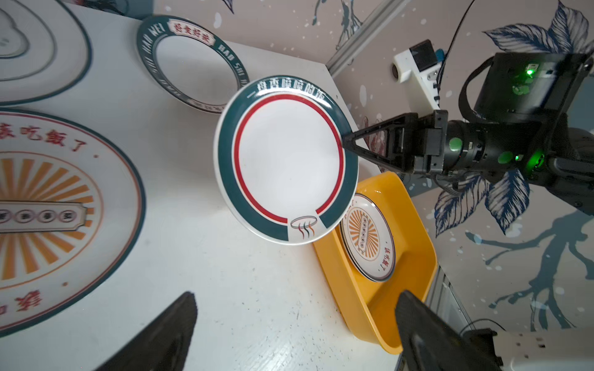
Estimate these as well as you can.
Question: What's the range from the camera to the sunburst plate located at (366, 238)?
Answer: 47.1 centimetres.

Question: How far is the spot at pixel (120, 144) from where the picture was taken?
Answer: 24.9 centimetres.

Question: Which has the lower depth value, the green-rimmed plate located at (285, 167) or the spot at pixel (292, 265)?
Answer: The green-rimmed plate located at (285, 167).

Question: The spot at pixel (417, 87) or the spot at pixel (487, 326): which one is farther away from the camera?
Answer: The spot at pixel (487, 326).

